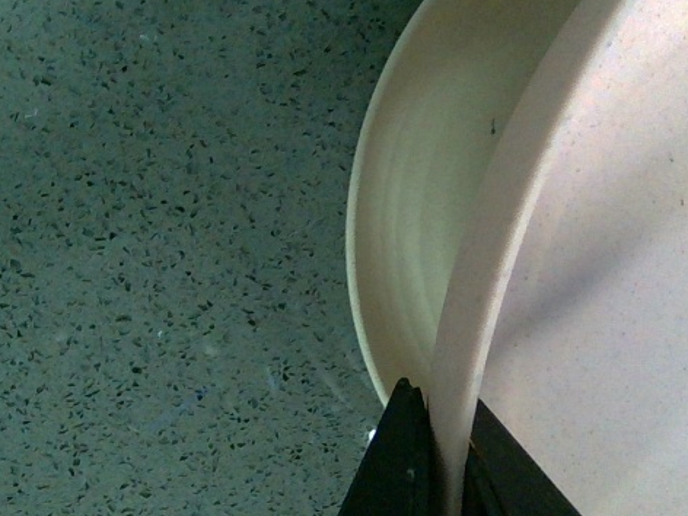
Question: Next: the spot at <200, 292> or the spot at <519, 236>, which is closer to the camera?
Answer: The spot at <519, 236> is closer to the camera.

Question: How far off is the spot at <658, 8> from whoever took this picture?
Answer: Depth: 103 mm.

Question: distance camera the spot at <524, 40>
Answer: About 163 mm from the camera.

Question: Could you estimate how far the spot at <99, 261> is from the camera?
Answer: Roughly 167 mm from the viewpoint.

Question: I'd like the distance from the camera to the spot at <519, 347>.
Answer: 112 mm or so.

